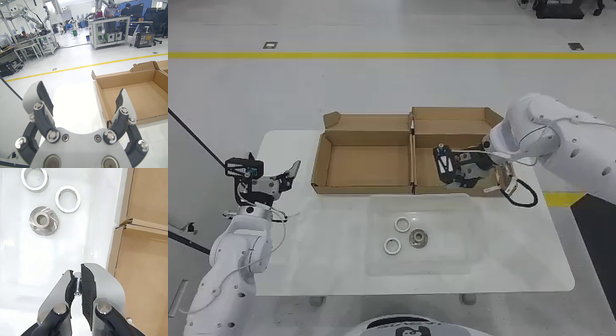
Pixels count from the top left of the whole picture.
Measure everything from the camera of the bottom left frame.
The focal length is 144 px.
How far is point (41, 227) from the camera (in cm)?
27.2
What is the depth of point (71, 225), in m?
0.296
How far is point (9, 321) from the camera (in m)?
0.330
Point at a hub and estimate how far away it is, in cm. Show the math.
Pixel: (44, 220)
Edges: (32, 210), (54, 232)
Apparent size = √((54 - 32)² + (232 - 210)²) = 31 px
Real size ≈ 5.8 cm
Distance = focal length · real size / apparent size = 144 · 5.8 / 31 = 26.9 cm
